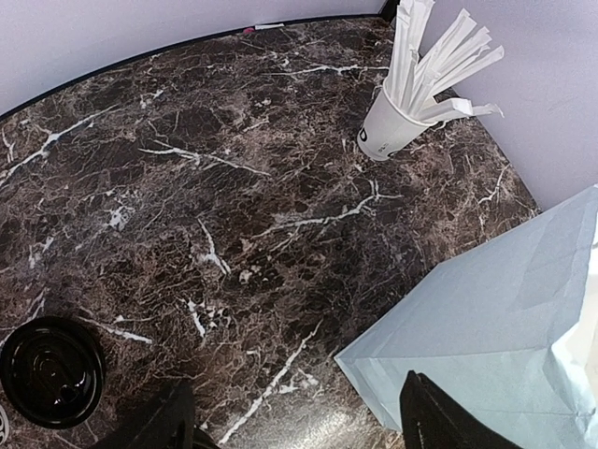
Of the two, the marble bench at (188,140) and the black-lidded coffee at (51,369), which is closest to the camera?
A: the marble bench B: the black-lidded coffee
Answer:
B
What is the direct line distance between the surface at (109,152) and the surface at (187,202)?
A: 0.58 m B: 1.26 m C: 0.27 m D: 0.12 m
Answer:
D
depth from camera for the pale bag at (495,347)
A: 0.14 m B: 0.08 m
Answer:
A
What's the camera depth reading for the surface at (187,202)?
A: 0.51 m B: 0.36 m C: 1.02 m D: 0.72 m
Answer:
B
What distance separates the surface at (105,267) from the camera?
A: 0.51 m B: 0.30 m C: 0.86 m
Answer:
B
